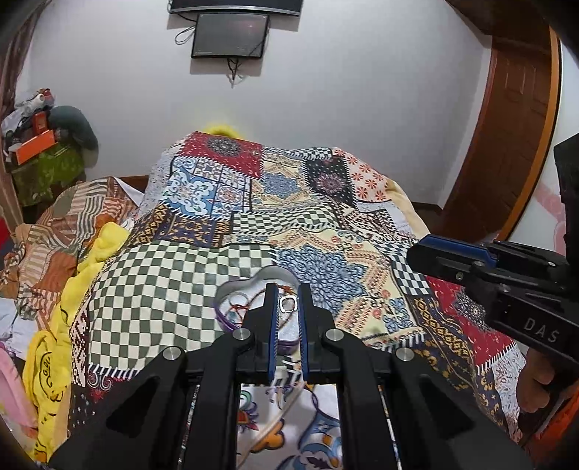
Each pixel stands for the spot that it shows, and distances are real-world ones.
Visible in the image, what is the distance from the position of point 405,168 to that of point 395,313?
1.763m

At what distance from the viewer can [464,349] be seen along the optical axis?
0.644 feet

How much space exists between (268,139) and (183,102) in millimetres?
593

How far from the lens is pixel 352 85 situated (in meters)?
1.176

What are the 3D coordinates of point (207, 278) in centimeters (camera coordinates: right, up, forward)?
(-10.1, -5.3, 26.3)

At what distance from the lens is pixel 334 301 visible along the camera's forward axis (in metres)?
0.274

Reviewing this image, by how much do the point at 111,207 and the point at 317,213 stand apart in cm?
76.6

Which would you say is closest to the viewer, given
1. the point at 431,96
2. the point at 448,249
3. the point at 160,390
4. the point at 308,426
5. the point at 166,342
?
the point at 160,390

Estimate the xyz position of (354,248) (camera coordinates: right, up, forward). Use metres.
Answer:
(0.104, -0.021, 0.357)

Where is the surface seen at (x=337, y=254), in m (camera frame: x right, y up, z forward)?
(0.075, -0.031, 0.349)

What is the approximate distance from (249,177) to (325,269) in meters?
0.377

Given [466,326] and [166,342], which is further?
[466,326]

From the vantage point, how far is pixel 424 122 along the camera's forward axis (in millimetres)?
1396

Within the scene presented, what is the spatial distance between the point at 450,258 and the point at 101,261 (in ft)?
1.644

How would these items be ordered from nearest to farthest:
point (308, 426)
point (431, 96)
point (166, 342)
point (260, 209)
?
point (308, 426) < point (166, 342) < point (260, 209) < point (431, 96)

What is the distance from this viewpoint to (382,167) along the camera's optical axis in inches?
63.81

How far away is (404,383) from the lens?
51 mm

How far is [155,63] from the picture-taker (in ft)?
2.779

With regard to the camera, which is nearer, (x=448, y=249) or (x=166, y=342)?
(x=448, y=249)

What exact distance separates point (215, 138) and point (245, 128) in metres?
0.704

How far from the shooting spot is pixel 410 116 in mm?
1358

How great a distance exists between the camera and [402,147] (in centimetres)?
152.8
